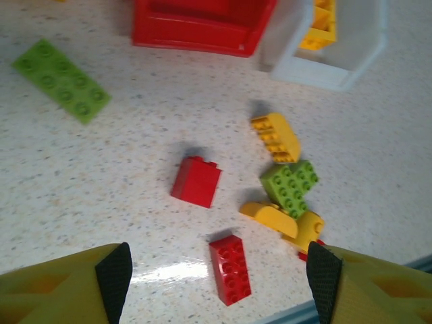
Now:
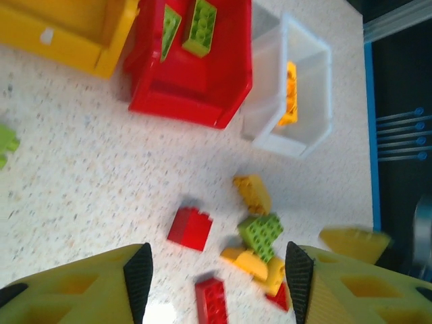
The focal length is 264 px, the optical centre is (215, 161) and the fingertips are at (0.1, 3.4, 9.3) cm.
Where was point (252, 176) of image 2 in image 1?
[272, 117]
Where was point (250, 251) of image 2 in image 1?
[275, 206]
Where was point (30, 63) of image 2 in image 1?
out of view
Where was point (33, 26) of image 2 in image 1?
out of view
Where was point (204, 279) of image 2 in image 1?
[220, 238]
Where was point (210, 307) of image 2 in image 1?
[227, 268]
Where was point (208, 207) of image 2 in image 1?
[220, 156]
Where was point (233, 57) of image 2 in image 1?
out of view
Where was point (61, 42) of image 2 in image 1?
out of view
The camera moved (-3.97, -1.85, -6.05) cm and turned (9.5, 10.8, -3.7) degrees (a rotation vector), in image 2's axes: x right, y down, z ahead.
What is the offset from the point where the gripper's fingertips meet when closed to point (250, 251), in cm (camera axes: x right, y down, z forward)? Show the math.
Match in image 1: (275, 206)
Lens distortion: small
Without the rotation = (275, 206) rotated by (-9.5, -10.8, 3.7) degrees = (221, 254)
Shift in x = 221 - 250 = -29 px
Pixels from centre = 221 - 215 = 6 px
Depth = (focal length × move right - pixels from centre × move ahead) / shift = (264 × (-3.97) - 6 × (-6.05)) / (-29) = (-1048.08 - (-36.3)) / (-29) = -1011.78 / (-29) = 34.9 cm
Right of the camera = (x - centre x) × depth / focal length = (250 - 215) × 34.9 / 264 = 4.6 cm
Down from the camera = (y - centre y) × depth / focal length = (251 - 161) × 34.9 / 264 = 11.9 cm
From the fingertips = (right, down, depth) - fingertips = (4.6, 11.9, 34.9) - (0.1, 3.4, 9.3) = (4.5, 8.5, 25.6) cm
Between the fingers? no
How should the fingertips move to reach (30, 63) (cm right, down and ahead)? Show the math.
Match in image 1: out of view, so can't triangulate
Depth by eye ≈ 23.3 cm
Right of the camera ≈ -16.6 cm
Down from the camera ≈ -8.8 cm
From the fingertips = (right, down, depth) - fingertips = (-16.6, -8.8, 23.3) - (0.1, 3.4, 9.3) = (-16.7, -12.2, 14.0) cm
Between the fingers? no
